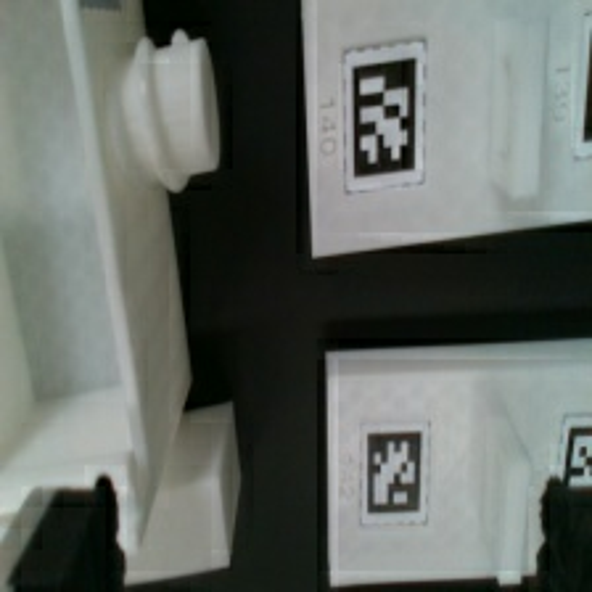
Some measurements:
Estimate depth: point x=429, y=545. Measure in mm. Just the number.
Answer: 163
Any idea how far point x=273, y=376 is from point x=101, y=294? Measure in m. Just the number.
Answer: 0.066
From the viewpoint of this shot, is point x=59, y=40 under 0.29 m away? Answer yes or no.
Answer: Yes
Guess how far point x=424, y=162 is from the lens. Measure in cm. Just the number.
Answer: 13.6
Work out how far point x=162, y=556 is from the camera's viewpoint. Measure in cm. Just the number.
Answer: 14.3
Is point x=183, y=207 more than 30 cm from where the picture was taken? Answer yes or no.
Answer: No
